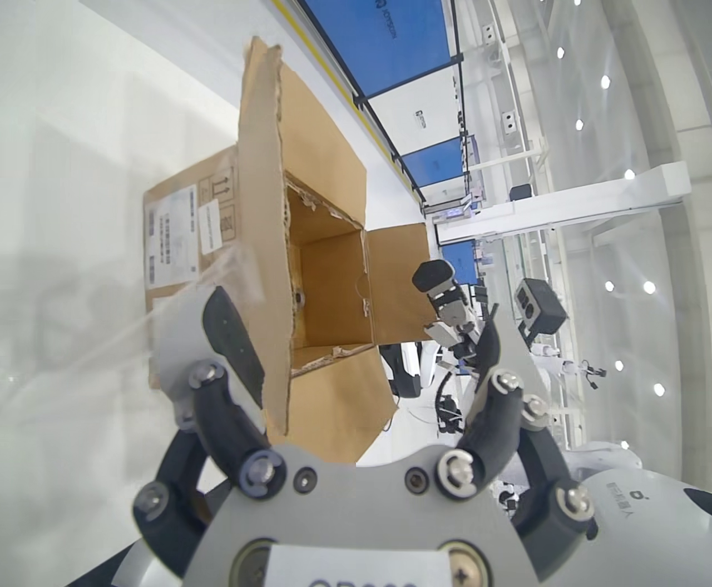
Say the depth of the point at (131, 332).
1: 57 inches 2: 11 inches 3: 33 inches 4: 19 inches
2
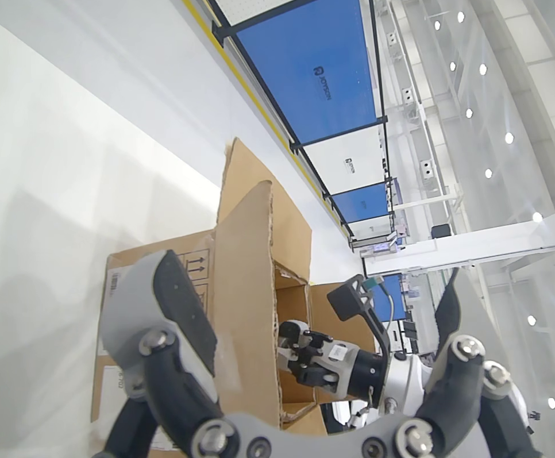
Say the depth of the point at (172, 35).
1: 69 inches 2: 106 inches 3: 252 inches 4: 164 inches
1
